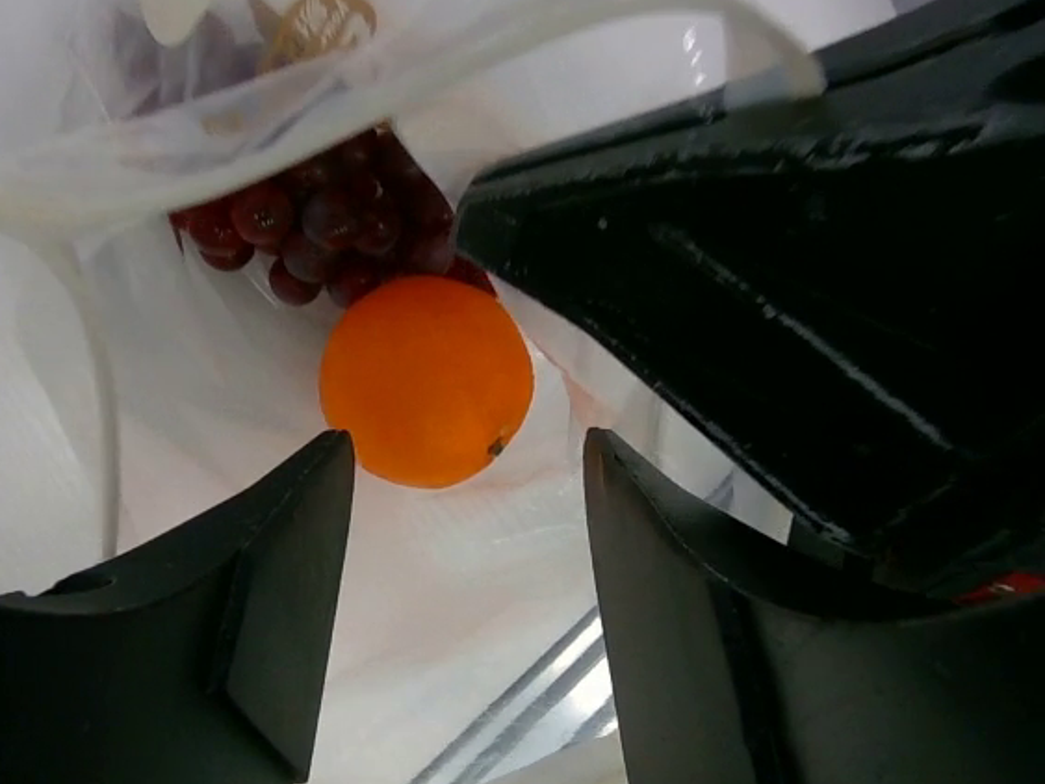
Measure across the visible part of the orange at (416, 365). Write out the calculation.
Real size ≈ 6.8 cm
Edge pixels: (362, 299), (492, 460)
Size in pixels = sqrt((492 - 362)^2 + (460 - 299)^2) = 207 px
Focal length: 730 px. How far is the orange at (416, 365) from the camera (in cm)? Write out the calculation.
Depth = focal length * real size / size in pixels = 730 * 6.8 / 207 = 24.0 cm
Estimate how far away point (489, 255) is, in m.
0.12
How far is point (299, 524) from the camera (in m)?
0.11
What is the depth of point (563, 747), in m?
0.35
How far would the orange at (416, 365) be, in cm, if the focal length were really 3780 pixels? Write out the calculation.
Depth = focal length * real size / size in pixels = 3780 * 6.8 / 207 = 124.2 cm
